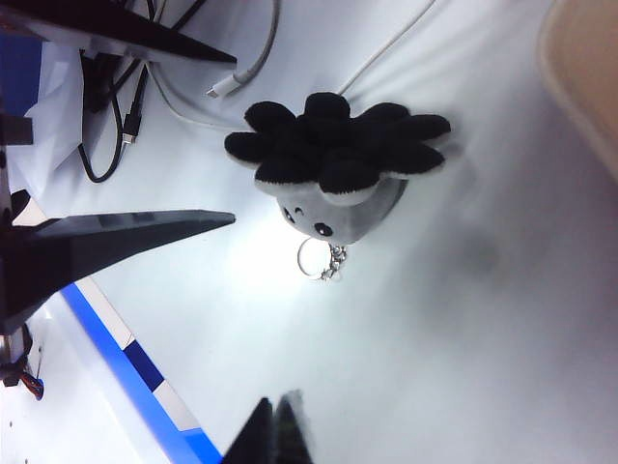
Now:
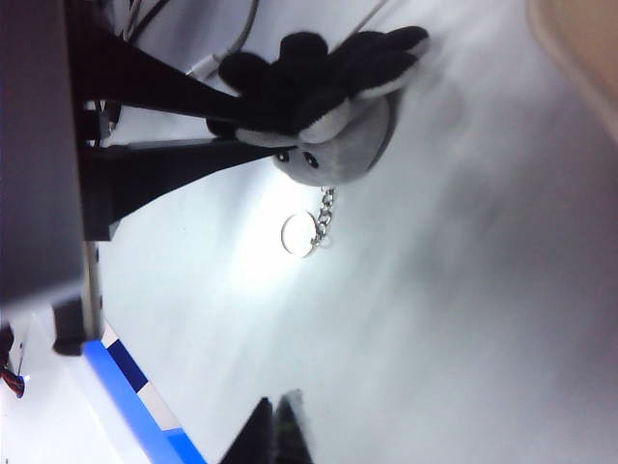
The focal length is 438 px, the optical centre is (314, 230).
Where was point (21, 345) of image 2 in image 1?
[40, 349]
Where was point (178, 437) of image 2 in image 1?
[196, 437]
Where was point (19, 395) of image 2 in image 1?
[38, 397]
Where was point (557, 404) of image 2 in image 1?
[561, 408]
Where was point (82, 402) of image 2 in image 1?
[102, 403]
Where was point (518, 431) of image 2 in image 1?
[525, 432]
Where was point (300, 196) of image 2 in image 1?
hidden
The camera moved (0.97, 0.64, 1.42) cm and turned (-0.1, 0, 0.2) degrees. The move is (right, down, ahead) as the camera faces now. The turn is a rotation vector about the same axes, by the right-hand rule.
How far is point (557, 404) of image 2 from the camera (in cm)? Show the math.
Same point in image 1: (561, 408)
Lens distortion: small
With the camera's turn undone = (561, 408) rotated by (0.1, 0, -0.2) degrees = (561, 406)
Shift in x = 561 - 557 = 4 px, too small to triangulate
Depth: about 15.3 cm
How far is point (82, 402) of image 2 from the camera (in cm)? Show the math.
Same point in image 1: (102, 403)
Lens distortion: small
With the camera's turn undone = (102, 403) rotated by (0.1, 0, -0.2) degrees = (103, 403)
Shift in x = 103 - 82 = 21 px
Pixels from centre = 103 - 314 = -211 px
Depth = (focal length * move right - pixels from centre * move ahead) / shift = (438 * 0.97 - (-211) * 1.42) / 21 = (424.86 - (-299.62)) / 21 = 724.48 / 21 = 34.5 cm
